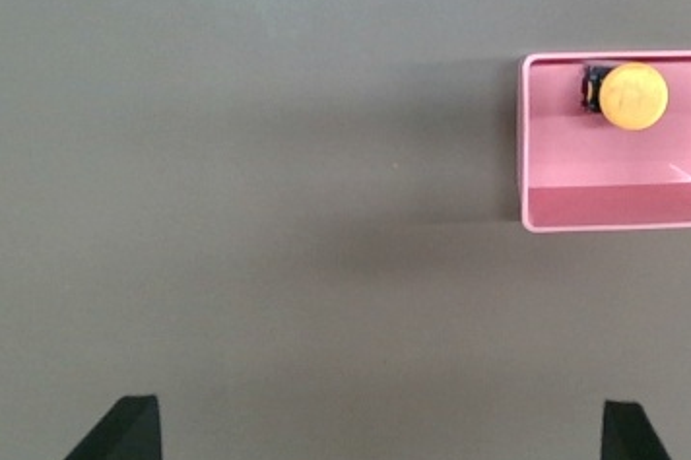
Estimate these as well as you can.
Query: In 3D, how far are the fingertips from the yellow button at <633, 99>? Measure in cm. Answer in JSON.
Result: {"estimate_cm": 30.9}
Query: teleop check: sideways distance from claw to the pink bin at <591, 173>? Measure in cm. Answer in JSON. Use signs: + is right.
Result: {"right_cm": 12.1}
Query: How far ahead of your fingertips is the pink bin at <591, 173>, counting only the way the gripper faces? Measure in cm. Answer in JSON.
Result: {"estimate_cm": 36.2}
